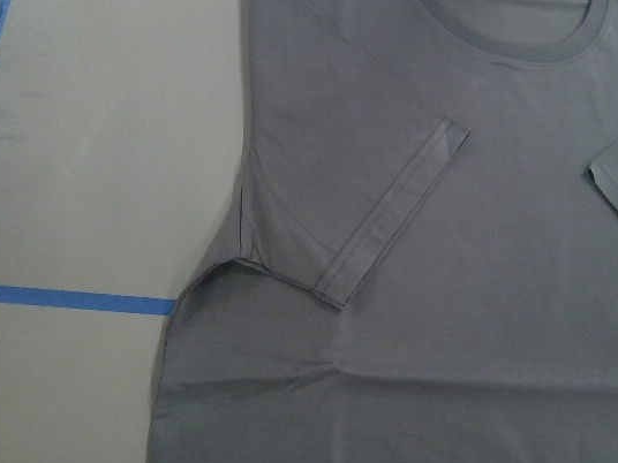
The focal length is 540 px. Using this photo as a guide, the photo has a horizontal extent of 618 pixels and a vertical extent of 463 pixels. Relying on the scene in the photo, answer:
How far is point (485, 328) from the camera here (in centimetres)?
35.8

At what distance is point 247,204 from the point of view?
0.359 m

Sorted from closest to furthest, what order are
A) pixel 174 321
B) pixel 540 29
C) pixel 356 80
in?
1. pixel 174 321
2. pixel 356 80
3. pixel 540 29

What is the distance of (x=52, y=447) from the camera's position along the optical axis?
301 mm

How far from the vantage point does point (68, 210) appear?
34.1cm

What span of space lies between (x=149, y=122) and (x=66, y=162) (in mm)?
58

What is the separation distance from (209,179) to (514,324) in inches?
9.03

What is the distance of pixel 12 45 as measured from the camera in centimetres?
36.6

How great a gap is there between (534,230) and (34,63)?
0.367 meters

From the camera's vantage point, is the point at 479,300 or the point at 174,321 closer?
the point at 174,321

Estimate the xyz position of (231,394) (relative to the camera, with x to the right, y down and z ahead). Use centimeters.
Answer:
(-4.6, 9.7, 32.2)

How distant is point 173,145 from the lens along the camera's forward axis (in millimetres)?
364

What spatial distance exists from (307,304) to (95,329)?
0.417 feet

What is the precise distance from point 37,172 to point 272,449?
0.736ft

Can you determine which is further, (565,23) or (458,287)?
(565,23)

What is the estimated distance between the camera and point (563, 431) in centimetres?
34.6

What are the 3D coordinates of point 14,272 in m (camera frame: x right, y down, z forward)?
(-0.174, 0.024, 0.325)

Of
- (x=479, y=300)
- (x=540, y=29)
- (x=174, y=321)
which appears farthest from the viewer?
(x=540, y=29)

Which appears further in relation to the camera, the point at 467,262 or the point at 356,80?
the point at 356,80

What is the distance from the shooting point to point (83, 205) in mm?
343

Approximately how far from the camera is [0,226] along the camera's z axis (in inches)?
13.05

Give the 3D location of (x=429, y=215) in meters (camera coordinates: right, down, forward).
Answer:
(0.085, -0.011, 0.376)

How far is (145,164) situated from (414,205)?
0.185 m
